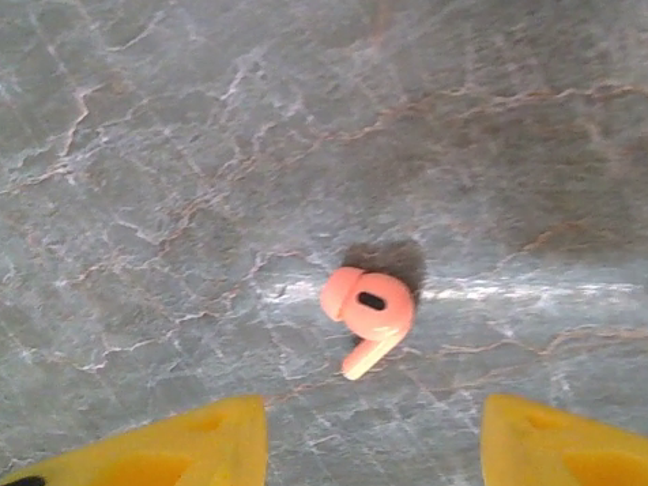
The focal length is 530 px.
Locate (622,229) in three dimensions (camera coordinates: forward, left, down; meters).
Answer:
(0.104, -0.061, -0.003)

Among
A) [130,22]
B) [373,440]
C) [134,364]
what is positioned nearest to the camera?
[130,22]

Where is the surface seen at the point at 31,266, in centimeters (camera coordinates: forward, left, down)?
(17.0, 8.8, 0.7)

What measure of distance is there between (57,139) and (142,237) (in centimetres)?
3.3

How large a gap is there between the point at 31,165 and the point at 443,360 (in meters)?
0.122

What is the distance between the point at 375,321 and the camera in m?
0.119

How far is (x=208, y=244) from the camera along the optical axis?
142mm

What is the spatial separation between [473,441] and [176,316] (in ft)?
0.294

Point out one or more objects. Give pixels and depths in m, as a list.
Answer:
- pink earbud (366, 308): 0.120 m

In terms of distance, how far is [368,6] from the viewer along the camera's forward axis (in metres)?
0.102

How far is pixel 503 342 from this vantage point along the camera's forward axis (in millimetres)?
125

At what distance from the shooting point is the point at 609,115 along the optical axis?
0.313 ft

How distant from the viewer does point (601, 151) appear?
0.099 metres

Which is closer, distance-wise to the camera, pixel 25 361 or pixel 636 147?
pixel 636 147

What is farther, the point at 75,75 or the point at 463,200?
the point at 75,75

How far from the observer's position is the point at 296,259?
13.5 cm

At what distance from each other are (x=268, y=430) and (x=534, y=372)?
8.3 centimetres

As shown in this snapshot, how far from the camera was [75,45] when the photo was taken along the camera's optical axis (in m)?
0.130
